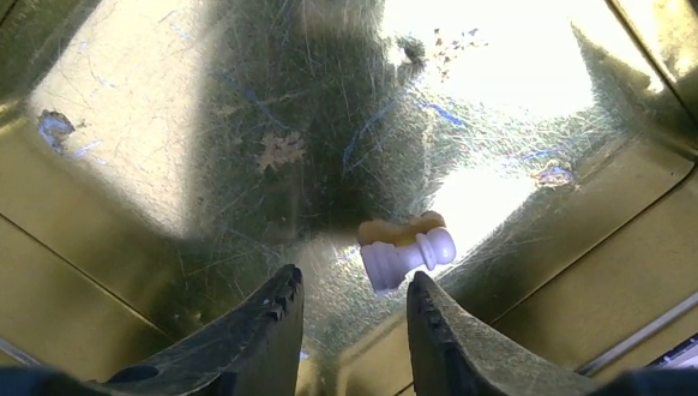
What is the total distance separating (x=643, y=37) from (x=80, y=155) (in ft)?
0.530

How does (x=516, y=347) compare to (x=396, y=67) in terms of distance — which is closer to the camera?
(x=516, y=347)

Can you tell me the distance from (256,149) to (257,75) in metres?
0.021

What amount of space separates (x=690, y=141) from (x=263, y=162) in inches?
4.99

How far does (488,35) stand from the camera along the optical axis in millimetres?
140

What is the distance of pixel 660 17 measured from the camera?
120mm

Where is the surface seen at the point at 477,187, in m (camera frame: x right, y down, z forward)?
(0.039, -0.003, 0.157)

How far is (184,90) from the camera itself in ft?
0.480

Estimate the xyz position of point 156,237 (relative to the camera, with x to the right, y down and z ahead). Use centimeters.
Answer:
(-6.1, 1.2, 16.4)

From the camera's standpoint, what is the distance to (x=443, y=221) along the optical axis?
16.1 centimetres

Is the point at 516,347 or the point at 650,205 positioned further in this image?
the point at 650,205

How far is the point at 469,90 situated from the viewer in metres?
0.146

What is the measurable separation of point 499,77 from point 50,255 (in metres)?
0.148

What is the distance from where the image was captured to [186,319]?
17.6 centimetres

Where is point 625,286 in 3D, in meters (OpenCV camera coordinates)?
(0.079, 0.025, 0.146)

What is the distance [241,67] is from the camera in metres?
0.144

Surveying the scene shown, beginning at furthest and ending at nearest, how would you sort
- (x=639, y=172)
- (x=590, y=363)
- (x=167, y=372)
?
(x=639, y=172) > (x=590, y=363) > (x=167, y=372)

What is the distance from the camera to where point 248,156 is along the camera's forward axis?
0.504 ft

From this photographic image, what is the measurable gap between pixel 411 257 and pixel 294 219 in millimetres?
38

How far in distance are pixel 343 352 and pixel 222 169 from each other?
76mm

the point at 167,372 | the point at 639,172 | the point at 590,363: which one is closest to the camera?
the point at 167,372

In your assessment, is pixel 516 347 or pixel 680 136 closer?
pixel 516 347

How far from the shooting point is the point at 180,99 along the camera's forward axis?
0.147 meters
